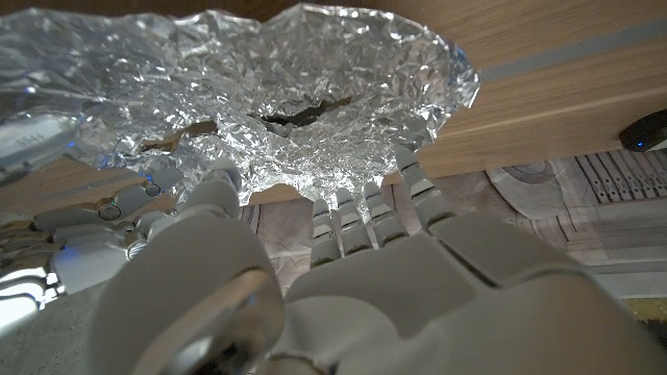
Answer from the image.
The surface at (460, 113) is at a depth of 257 mm.
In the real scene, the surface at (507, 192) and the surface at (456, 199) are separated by 79 mm, point to point.
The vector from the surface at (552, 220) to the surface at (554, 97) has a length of 217 mm.
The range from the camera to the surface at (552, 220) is 365 mm.
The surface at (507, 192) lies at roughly 404 mm from the camera.
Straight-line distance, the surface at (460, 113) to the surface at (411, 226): 230 mm.
